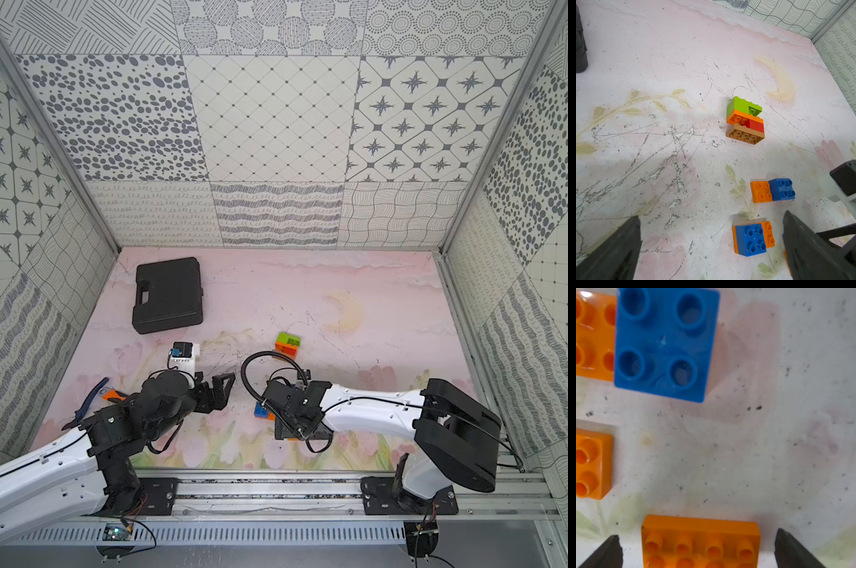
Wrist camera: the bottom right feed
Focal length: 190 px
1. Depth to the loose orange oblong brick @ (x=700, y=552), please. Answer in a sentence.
It's about 10.1 cm away.
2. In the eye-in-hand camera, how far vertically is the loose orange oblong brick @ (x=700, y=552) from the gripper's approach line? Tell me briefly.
0.9 cm down relative to the gripper axis.
